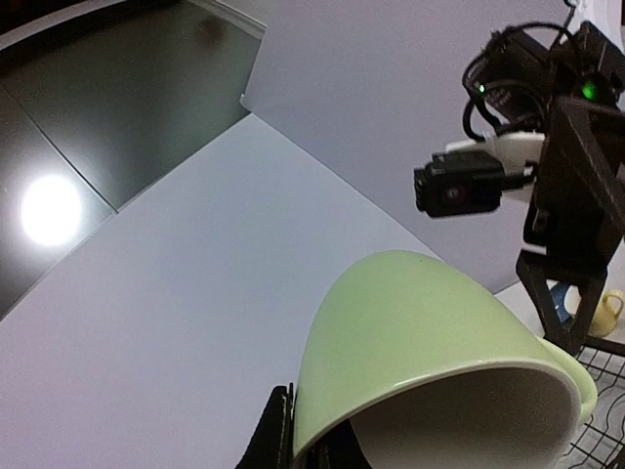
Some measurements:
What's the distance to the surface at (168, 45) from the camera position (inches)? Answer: 40.7
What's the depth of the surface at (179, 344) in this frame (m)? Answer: 0.579
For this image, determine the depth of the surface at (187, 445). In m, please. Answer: 0.485
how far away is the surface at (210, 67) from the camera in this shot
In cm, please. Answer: 103.5
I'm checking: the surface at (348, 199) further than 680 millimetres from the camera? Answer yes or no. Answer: Yes.
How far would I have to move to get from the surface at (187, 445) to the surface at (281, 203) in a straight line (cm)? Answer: 58.9
